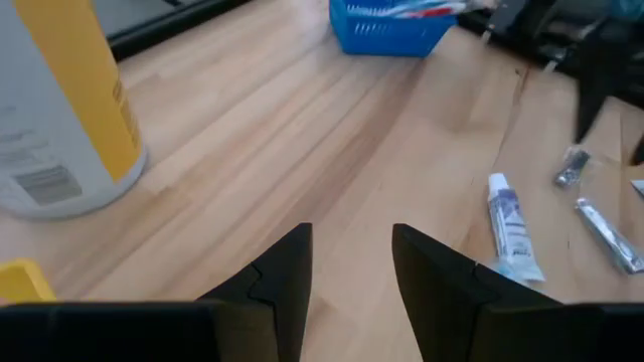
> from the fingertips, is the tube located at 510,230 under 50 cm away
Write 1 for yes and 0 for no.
1
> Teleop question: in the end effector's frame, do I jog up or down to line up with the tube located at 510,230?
down
